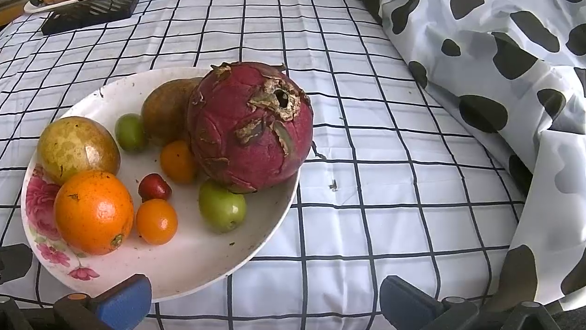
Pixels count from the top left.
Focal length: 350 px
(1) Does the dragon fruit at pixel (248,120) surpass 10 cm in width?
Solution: no
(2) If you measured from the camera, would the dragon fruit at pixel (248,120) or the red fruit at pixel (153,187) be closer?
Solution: the dragon fruit
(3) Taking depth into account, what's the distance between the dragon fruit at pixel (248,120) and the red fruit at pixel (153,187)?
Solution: approximately 8.9 cm
